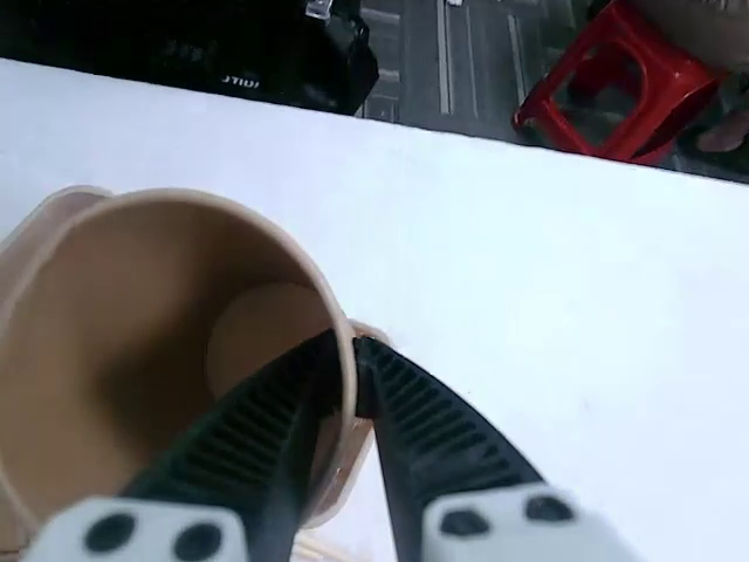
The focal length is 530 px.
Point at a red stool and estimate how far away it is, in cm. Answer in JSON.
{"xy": [672, 87], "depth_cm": 102.6}
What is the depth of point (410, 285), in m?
0.39
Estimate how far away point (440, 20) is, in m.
1.46
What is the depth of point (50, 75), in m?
0.42
